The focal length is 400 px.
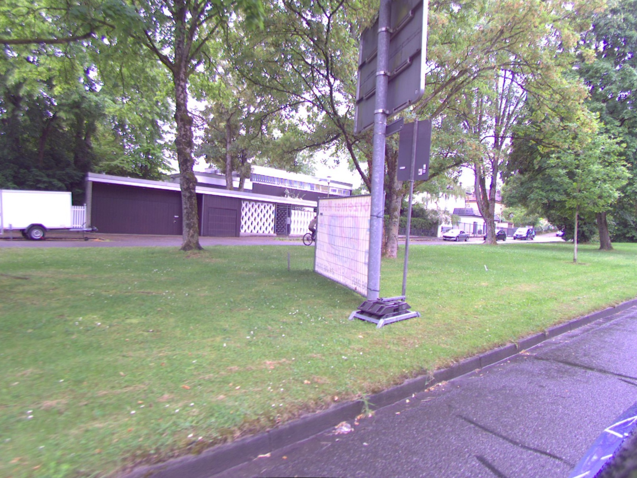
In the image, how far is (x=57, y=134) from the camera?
72.0ft

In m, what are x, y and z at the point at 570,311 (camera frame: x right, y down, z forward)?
(4.42, 1.22, 7.18)

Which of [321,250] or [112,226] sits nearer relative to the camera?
[321,250]

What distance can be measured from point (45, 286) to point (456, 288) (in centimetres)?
762

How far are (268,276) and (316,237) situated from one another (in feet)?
5.55

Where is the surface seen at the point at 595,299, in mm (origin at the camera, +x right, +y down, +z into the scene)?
(5667, 1193, 8392)

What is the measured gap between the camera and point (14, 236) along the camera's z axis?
56.4 feet

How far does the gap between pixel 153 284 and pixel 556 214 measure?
43.0 m

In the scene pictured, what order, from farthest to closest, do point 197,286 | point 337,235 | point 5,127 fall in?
point 5,127
point 337,235
point 197,286

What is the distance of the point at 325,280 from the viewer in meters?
8.45

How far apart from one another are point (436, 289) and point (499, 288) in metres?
1.79

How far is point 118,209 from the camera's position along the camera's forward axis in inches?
986

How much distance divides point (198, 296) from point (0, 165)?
1974 centimetres

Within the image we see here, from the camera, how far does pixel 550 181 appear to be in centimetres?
2674

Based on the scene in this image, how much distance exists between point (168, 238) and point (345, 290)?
1692 cm

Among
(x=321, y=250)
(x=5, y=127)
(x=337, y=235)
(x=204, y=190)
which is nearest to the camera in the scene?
(x=337, y=235)

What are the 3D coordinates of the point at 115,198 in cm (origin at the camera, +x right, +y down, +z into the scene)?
(-1312, -253, 2489)

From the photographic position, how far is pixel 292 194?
134 ft

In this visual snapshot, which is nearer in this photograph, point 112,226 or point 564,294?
point 564,294

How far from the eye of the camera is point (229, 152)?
30.0m

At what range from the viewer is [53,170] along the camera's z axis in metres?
21.1

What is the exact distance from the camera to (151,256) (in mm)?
11035

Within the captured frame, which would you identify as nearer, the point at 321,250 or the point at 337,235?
the point at 337,235
